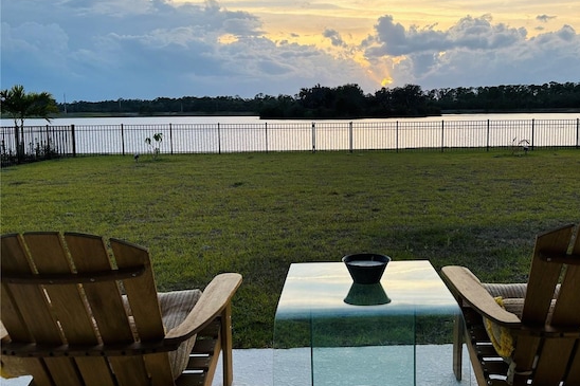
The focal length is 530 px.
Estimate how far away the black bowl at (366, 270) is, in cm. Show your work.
Opposite edges: (342, 260), (390, 260)
Actual size ≈ 22.6 cm
Apparent size = 390 − 342 = 48 px
Depth = focal length × actual size ÷ apparent size = 530 × 22.6 ÷ 48 = 249.5 cm
